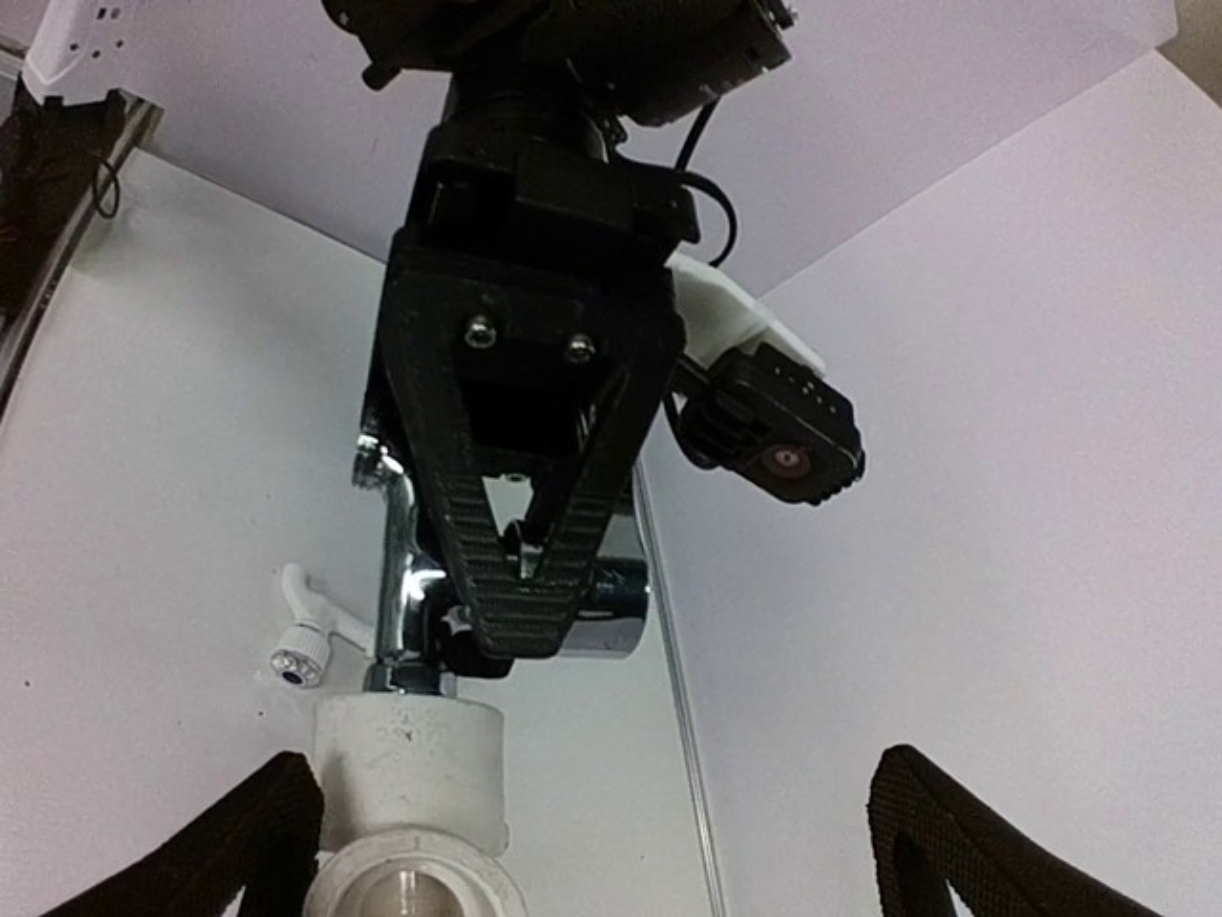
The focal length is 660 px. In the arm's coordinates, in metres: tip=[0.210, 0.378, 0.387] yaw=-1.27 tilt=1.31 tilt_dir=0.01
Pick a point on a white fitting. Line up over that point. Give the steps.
White fitting: at (401, 759)
Going straight down, the gripper lands at: (497, 809)
Gap right in the image ≈ -0.020 m
Gap up in the image ≈ 0.005 m
Image right, in the arm's axes = (cos(yaw), sin(yaw)) = (cos(-1.27), sin(-1.27)) = (0.296, -0.955)
Image up, in the arm's axes = (-sin(yaw), cos(yaw)) = (0.955, 0.296)
Move = gap right · image right + gap up · image up = -0.020 · (0.296, -0.955) + 0.005 · (0.955, 0.296) = (-0.001, 0.021) m
Target = tip + move = (0.210, 0.378) + (-0.001, 0.021) = (0.209, 0.399) m
Distance to move = √((-0.001)² + 0.021²) = 0.021 m
Lined up before the move (within 0.02 m)? 0.021 ≥ 0.02, so no
